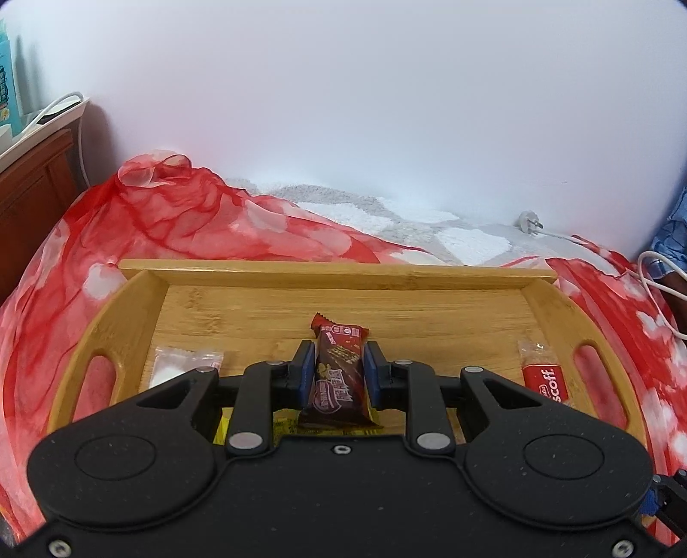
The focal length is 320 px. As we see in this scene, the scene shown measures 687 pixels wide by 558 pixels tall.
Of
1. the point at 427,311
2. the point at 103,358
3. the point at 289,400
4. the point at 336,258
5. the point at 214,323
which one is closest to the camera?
the point at 289,400

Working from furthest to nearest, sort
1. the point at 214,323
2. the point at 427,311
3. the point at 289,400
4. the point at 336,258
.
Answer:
the point at 336,258 > the point at 427,311 > the point at 214,323 > the point at 289,400

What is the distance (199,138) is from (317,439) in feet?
1.374

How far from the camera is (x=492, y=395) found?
7.5cm

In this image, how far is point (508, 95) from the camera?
300 mm

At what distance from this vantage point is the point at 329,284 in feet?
0.762

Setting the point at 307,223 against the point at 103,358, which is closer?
the point at 103,358

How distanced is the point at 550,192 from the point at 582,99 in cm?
14.7

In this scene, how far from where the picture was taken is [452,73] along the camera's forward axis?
0.295m

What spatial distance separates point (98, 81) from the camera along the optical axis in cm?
29.6

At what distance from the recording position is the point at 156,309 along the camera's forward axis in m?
0.199

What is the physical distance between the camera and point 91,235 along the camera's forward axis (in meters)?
0.275

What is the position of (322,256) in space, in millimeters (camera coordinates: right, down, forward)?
(-15, -12, 251)

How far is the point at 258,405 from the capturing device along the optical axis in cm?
7.4

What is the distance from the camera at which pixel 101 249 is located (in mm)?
257

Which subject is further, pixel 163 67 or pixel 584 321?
pixel 163 67

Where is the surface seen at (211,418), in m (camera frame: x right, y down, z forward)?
(-0.037, 0.042, 0.079)

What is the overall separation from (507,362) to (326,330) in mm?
137

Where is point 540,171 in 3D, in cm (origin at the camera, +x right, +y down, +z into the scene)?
(27.1, -13.6, 36.0)

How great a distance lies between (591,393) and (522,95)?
0.329m

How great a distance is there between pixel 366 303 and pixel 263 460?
178mm

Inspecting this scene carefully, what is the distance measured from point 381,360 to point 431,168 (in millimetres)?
327
